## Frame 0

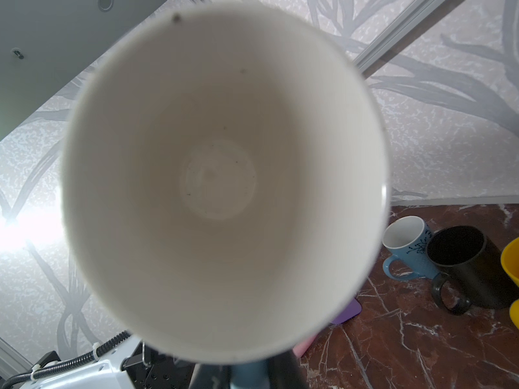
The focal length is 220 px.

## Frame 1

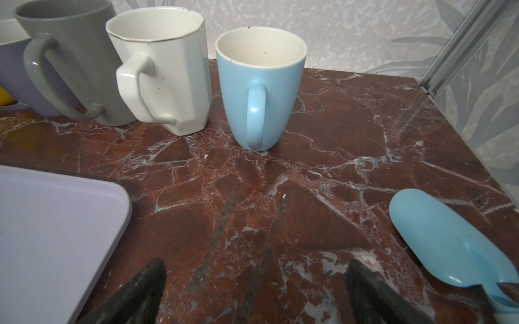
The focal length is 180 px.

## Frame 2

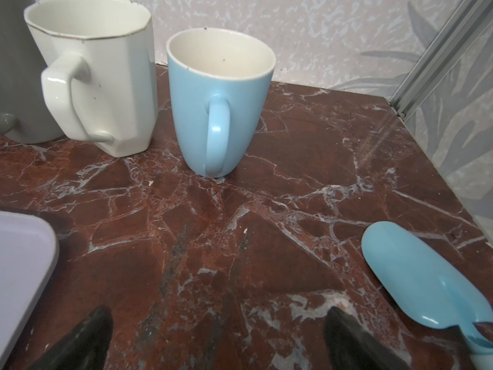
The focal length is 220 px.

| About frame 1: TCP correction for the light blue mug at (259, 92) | 0.3 in to the right and 2.8 in up |
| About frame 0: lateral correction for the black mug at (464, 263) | right |
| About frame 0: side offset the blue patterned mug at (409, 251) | 12.3 in to the right |
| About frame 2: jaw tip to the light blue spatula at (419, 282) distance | 7.0 in |
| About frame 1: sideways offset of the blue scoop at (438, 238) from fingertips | 6.5 in to the right |
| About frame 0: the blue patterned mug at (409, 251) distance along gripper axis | 10.2 in |
